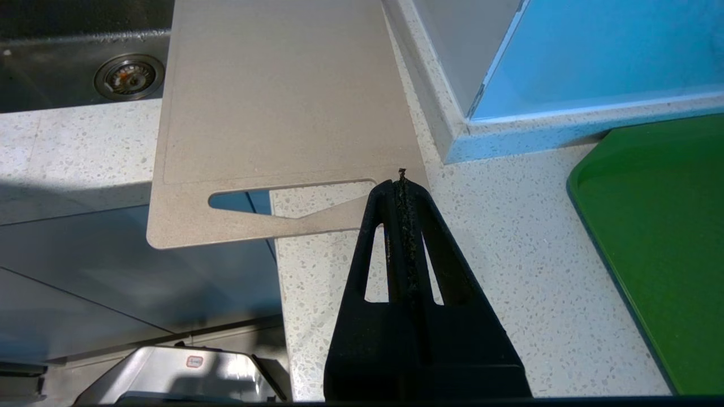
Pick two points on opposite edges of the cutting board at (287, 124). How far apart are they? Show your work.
Actual span ≈ 23.4 cm
Edges: (160, 124), (412, 124)
Span in pixels = 412 - 160 = 252 px
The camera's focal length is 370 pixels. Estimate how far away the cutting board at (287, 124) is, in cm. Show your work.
Depth = focal length × actual span / span in pixels = 370 × 23.4 / 252 = 34.4 cm
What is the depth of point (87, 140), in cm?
32.4
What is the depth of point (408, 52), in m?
0.384
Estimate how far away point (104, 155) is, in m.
0.318
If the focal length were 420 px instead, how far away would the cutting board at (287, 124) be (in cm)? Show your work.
Depth = focal length × actual span / span in pixels = 420 × 23.4 / 252 = 39.0 cm
